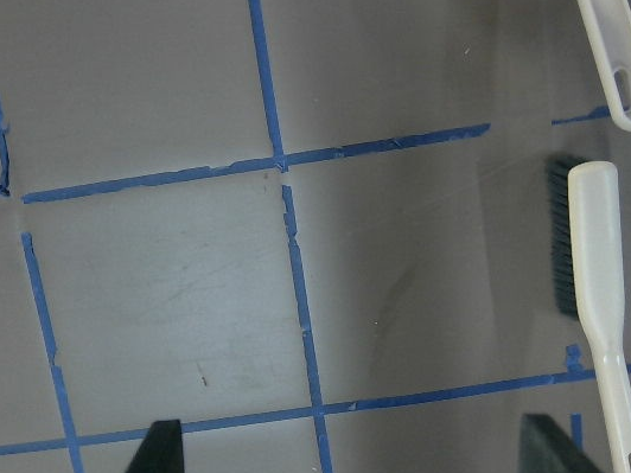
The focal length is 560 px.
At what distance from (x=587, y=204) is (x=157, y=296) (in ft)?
1.235

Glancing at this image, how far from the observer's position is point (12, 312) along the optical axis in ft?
1.687

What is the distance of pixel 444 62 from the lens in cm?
46.8

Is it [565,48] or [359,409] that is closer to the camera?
[565,48]

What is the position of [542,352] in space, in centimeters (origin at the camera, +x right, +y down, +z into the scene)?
(20.8, 10.7, 51.2)

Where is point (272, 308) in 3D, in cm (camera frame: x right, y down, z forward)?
(-4.0, 6.6, 51.1)

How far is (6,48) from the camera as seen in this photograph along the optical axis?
466 millimetres

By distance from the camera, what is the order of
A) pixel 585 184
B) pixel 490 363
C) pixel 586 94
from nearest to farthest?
1. pixel 585 184
2. pixel 586 94
3. pixel 490 363

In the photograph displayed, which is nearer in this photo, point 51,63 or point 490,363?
point 51,63

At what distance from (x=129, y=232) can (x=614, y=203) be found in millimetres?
411

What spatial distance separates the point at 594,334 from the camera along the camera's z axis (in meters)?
0.468

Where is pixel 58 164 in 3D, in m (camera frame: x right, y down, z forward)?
(-0.226, -0.064, 0.487)

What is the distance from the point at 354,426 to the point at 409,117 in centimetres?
29.0

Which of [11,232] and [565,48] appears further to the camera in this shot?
[11,232]

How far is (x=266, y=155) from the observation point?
0.485 meters

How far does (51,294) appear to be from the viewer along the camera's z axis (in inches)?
20.12

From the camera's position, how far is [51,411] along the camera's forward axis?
0.531 meters

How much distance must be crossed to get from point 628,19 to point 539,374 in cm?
31.0

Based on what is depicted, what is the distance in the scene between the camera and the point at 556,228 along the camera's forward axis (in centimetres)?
49.3

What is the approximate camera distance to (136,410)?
52.9cm

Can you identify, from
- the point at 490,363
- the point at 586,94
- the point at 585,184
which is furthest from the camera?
the point at 490,363

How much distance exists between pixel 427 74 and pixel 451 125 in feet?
0.157

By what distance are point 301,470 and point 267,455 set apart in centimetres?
3.6
